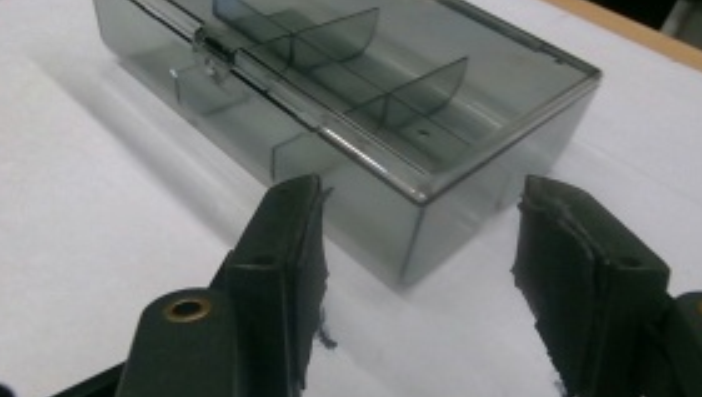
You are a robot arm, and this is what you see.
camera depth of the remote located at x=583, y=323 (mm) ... can't see any remote
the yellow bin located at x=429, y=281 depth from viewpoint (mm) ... yellow bin not visible
farther of point x=470, y=66 and point x=678, y=325 ... point x=470, y=66
camera-to-point x=48, y=108 distance (mm) ... 229
